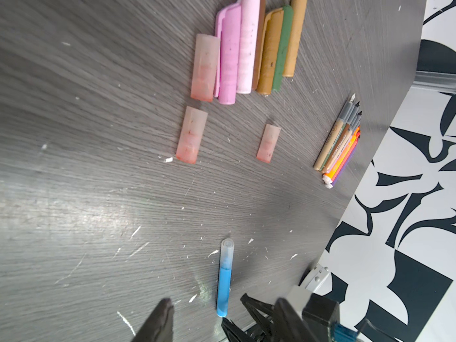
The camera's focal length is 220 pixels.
Question: Which way to the pale pink cap located at column 195, row 119 from the tool tip, left or right?
Answer: left

Question: Compute the distance along the gripper's forward axis from the finger tips to the pale pink cap located at column 195, row 119. Roughly is fine.
Answer: 94 millimetres

Question: What vertical jog, in the gripper's own frame, puts the fingertips in line with the pale pink cap located at column 195, row 119? Roughly is fine.
Answer: up: 59 millimetres

